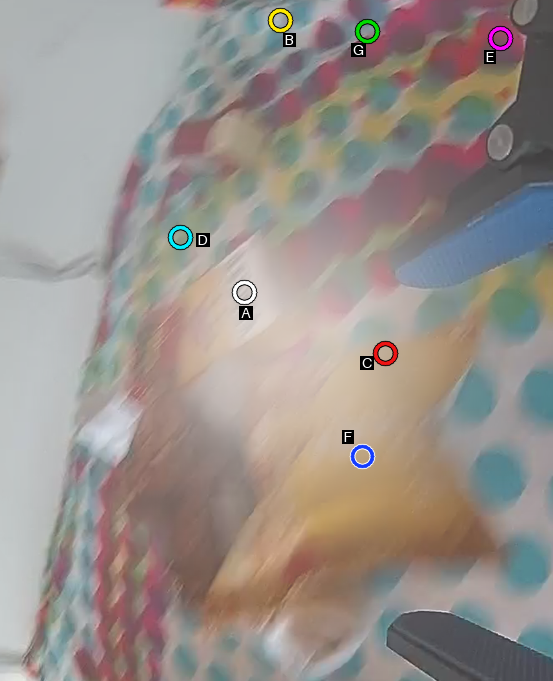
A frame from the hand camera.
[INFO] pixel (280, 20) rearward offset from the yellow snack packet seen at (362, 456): 0.139 m
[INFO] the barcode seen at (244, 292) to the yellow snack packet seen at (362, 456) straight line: 0.112 m
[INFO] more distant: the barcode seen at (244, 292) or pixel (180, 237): Pixel (180, 237)
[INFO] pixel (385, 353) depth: 0.199 m
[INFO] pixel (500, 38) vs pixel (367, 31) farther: Pixel (367, 31)
